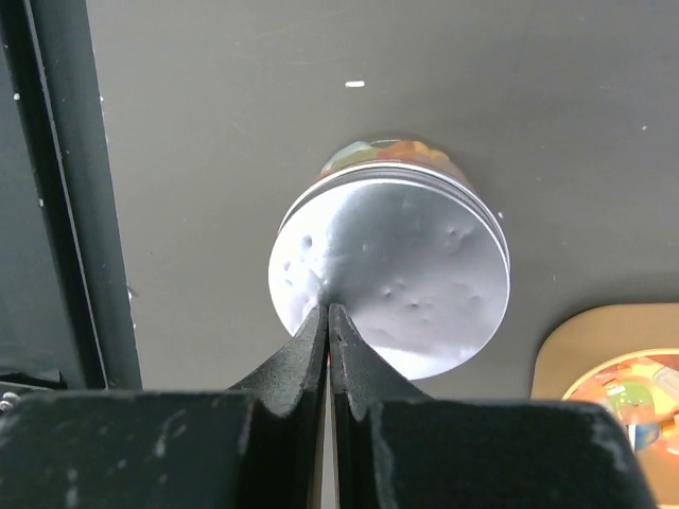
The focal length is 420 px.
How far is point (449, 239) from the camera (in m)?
0.134
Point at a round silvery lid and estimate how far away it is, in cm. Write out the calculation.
Position in the image: (395, 243)
Endpoints: (283, 222), (505, 308)
Size in pixels = sqrt((505 - 283)^2 + (308 - 222)^2) = 238 px
Actual size: about 8.0 cm
Distance = focal length * actual size / size in pixels = 420 * 8.0 / 238 = 14.1 cm
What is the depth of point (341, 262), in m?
0.140
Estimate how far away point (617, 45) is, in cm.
16.0
